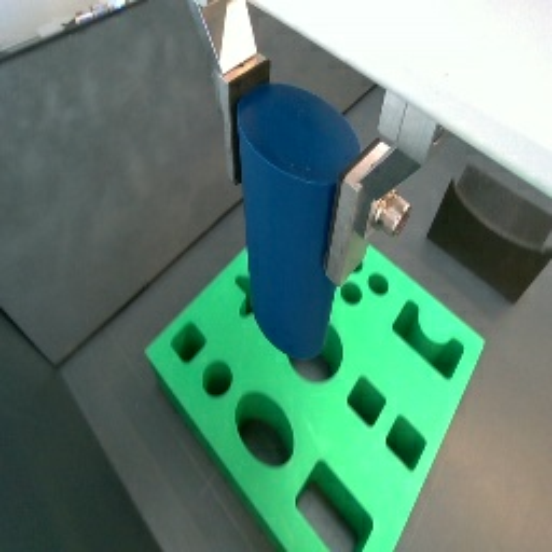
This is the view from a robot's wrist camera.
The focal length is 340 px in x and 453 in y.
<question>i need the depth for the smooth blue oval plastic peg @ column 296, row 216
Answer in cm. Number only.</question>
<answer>13.0</answer>
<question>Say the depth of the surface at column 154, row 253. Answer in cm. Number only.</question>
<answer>40.2</answer>
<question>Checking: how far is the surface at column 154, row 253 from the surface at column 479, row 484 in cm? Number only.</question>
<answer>38.3</answer>
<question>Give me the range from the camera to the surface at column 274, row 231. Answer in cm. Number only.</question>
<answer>13.9</answer>
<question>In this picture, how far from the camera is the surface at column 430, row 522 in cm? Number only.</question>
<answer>29.4</answer>
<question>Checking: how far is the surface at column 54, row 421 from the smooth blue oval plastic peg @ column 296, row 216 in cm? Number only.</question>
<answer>26.2</answer>
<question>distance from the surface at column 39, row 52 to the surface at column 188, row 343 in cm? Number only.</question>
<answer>26.1</answer>
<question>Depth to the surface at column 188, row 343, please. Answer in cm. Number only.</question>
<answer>34.0</answer>
